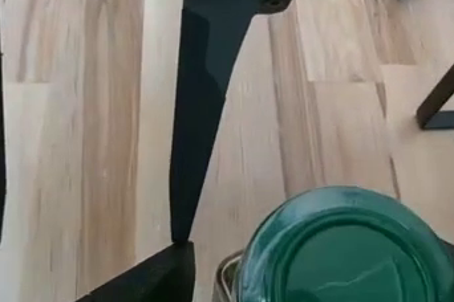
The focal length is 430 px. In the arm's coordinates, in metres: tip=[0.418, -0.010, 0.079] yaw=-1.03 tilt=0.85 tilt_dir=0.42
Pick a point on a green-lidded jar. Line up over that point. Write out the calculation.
Green-lidded jar: pixel (345, 293)
Spot straight below the gripper: (310, 258)
Error right in the picture: about 0.001 m
Error up in the picture: about -0.014 m
Picture right, in the arm's axes = (cos(yaw), sin(yaw)) = (cos(-1.03), sin(-1.03)) = (0.515, -0.857)
Picture up, in the arm's axes = (-sin(yaw), cos(yaw)) = (0.857, 0.515)
Move = error right * picture right + error up * picture up = 0.001 * (0.515, -0.857) + (-0.014) * (0.857, 0.515) = (-0.011, -0.008) m
New position = tip + move = (0.418, -0.010) + (-0.011, -0.008) = (0.407, -0.018) m
Distance to move = sqrt((-0.011)^2 + (-0.008)^2) = 0.014 m
Lined up to begin with (within 0.02 m)? 0.014 < 0.02, so yes
